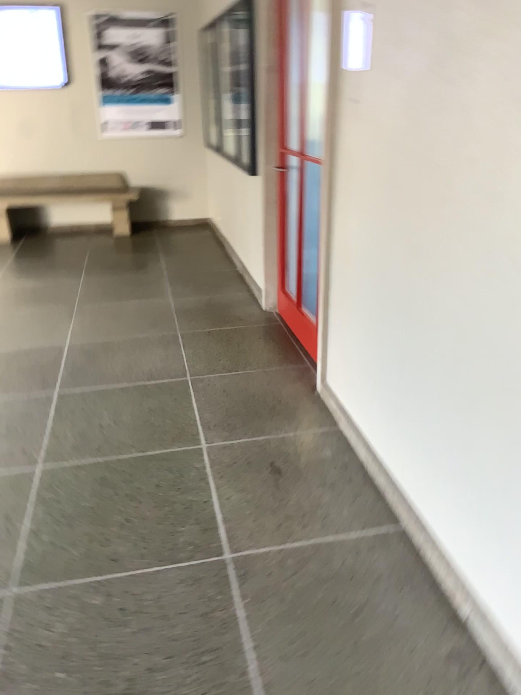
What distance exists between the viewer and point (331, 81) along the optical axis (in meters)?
2.44

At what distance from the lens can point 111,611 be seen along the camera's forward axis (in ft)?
5.79

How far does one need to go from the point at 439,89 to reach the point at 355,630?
1.57 metres

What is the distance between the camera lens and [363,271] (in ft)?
7.64

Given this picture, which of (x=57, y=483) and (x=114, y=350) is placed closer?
(x=57, y=483)

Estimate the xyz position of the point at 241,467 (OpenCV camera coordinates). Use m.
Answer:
(-0.08, 0.51, 2.44)

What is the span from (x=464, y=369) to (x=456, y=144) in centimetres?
62

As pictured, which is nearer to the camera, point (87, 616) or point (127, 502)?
point (87, 616)

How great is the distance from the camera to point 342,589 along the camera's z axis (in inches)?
72.4

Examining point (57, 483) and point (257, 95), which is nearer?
point (57, 483)

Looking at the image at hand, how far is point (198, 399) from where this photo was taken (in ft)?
9.74

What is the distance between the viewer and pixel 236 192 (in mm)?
4879

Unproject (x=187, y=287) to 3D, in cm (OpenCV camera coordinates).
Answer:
(-58, -45, 459)

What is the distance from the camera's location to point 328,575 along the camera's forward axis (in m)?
1.89

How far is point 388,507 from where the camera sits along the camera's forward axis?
2.19m

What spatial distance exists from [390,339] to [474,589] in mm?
866

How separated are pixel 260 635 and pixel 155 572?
417 mm

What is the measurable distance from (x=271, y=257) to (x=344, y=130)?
5.11 ft

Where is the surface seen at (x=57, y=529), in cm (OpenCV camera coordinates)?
(-73, 66, 209)

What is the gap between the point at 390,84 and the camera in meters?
1.97

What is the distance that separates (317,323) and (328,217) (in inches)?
21.9

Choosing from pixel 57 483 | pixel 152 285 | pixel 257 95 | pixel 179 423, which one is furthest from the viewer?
pixel 152 285

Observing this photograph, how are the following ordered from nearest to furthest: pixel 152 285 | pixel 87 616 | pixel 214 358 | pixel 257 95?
pixel 87 616 < pixel 214 358 < pixel 257 95 < pixel 152 285
